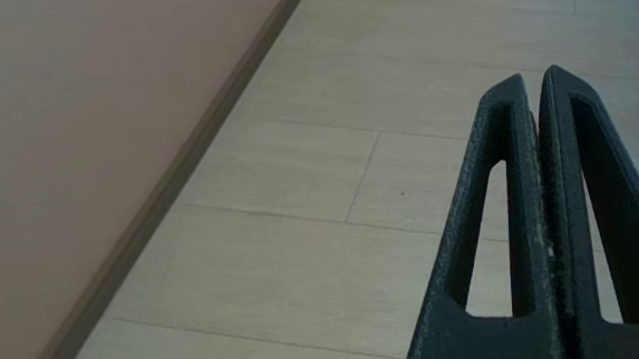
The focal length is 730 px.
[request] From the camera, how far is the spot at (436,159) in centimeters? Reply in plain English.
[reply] I'd say 110.8 cm.
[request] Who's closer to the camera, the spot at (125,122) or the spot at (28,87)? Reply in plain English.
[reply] Should be the spot at (28,87).
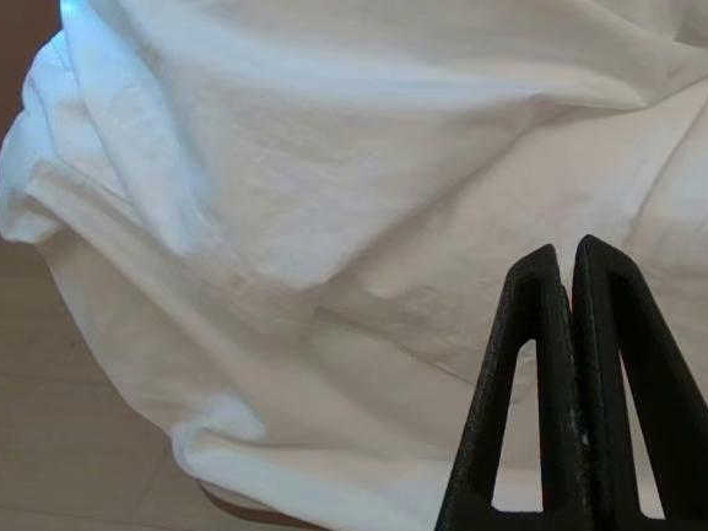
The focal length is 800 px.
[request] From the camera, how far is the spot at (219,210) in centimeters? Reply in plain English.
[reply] I'd say 42.9 cm.
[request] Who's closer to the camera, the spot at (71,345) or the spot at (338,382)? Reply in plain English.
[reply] Should be the spot at (338,382).
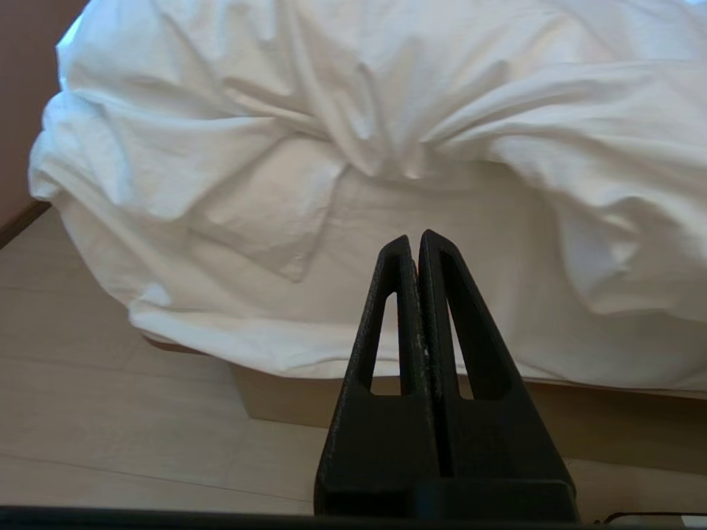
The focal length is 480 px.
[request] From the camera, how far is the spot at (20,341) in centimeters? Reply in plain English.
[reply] I'd say 107.7 cm.
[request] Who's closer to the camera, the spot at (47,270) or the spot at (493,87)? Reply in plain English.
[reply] Should be the spot at (493,87).
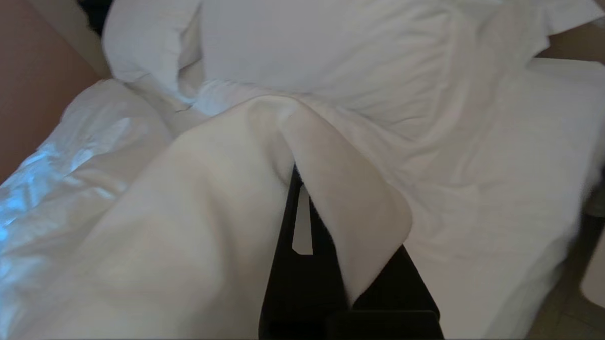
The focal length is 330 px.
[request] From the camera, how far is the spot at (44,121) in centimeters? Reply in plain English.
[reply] I'd say 190.0 cm.
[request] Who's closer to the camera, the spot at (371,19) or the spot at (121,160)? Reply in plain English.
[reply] Should be the spot at (371,19).
